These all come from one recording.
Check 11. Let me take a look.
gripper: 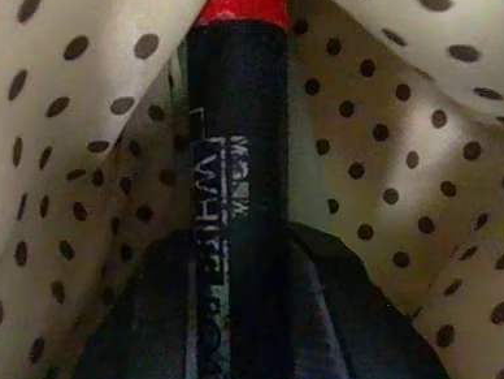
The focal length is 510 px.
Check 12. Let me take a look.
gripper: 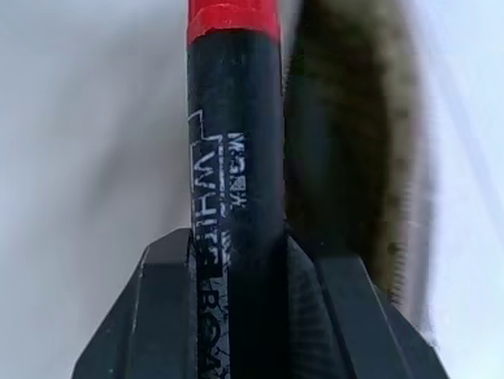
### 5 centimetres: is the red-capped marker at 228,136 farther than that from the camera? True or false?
True

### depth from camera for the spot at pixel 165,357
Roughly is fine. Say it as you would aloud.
Six centimetres

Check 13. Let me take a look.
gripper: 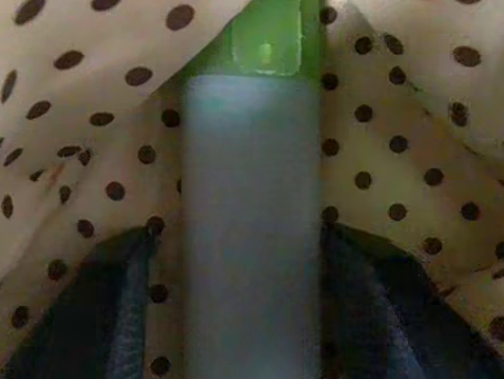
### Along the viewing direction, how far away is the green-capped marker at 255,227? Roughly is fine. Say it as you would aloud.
Nine centimetres

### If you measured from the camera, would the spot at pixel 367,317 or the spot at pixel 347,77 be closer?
The spot at pixel 367,317

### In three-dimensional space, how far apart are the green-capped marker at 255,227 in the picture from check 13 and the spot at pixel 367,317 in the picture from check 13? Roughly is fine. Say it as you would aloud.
Two centimetres

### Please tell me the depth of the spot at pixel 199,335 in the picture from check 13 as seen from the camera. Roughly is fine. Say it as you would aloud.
Nine centimetres

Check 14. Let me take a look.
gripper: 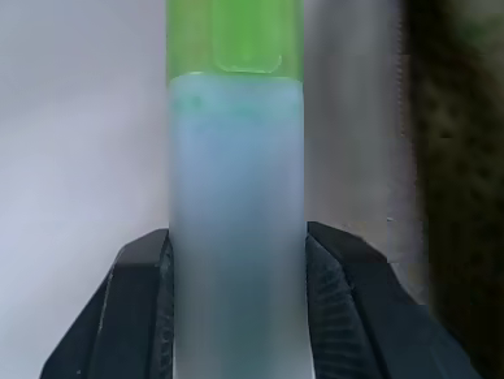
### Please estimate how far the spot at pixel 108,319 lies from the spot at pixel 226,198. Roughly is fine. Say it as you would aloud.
Three centimetres

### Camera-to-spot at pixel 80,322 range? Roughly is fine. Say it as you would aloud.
Seven centimetres

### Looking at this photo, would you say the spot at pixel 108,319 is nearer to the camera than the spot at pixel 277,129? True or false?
True

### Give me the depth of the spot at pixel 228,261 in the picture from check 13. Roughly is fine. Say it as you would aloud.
Nine centimetres

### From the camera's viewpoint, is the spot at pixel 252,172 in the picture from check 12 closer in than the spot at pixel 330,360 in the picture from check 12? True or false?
False

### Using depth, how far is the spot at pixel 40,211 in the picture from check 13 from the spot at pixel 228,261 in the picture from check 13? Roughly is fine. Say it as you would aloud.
Four centimetres

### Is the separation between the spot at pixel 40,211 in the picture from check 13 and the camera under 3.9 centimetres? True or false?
False

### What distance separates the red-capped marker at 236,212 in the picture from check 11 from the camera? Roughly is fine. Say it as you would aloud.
Nine centimetres

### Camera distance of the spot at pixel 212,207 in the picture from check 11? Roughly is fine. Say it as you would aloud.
Nine centimetres

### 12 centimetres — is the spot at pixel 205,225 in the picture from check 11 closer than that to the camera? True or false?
True

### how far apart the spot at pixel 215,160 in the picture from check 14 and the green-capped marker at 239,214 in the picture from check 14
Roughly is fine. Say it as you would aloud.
One centimetre

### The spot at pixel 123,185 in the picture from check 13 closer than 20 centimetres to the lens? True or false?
True

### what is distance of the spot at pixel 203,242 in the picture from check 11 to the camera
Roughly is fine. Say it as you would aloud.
Nine centimetres

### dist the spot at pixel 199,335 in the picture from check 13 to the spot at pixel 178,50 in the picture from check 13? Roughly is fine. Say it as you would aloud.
Five centimetres

